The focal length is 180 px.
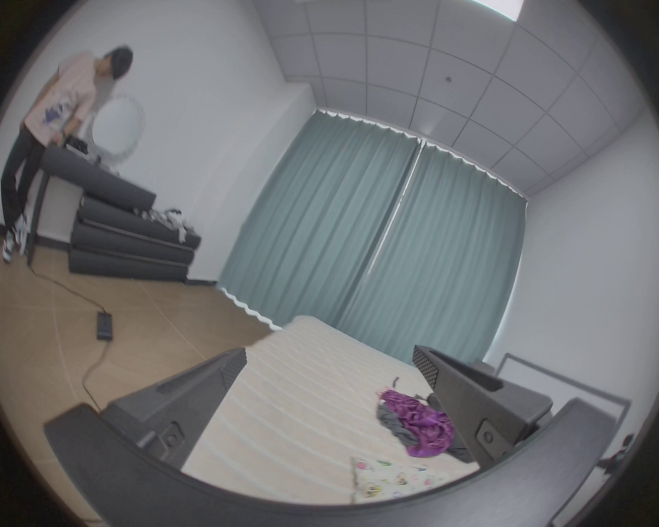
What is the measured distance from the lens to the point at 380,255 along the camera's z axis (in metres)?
1.783

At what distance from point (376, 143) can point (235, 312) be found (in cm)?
265.1

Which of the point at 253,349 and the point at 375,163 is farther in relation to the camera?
the point at 375,163

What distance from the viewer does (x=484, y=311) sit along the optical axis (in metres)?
1.550

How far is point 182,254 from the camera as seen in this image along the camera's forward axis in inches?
57.79

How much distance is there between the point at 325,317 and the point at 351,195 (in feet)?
4.492

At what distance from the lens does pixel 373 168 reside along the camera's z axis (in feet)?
6.303

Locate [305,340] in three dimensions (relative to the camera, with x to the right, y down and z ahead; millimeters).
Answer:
(-139, 453, 998)

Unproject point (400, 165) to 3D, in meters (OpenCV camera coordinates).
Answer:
(0.852, -1.180, 1.880)

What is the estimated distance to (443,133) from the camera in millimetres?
1637

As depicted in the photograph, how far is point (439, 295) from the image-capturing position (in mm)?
1652

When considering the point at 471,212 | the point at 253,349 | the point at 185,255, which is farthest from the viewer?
the point at 471,212

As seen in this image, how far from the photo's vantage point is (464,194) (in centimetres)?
172.8

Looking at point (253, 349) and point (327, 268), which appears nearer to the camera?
point (253, 349)

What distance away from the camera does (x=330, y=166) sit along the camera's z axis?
2009 mm

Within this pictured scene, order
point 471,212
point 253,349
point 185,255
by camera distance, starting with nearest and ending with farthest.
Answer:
point 253,349
point 185,255
point 471,212

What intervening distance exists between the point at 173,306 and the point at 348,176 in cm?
220.9

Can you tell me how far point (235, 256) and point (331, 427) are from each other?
2105mm

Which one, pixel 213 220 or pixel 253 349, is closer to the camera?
pixel 253 349

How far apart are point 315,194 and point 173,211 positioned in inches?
62.36

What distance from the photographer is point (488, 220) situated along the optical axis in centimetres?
164.4

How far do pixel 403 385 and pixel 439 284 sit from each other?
45.77 inches

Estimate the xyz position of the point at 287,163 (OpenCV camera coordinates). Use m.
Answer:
(-0.542, -1.306, 2.101)
